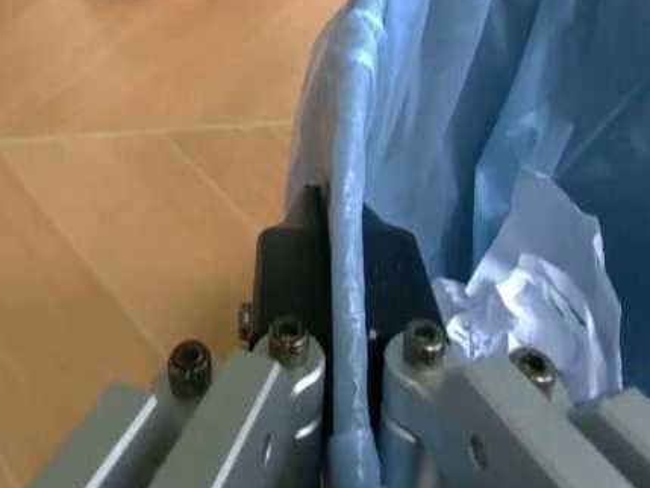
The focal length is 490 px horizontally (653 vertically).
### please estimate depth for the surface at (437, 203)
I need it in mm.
239 mm

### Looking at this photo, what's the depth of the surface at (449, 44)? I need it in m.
0.19 m

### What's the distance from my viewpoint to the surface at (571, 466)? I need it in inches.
3 in

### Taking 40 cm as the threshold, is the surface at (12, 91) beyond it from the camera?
Yes

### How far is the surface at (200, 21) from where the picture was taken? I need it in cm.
66 cm

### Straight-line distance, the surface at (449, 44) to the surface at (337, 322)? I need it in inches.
5 in

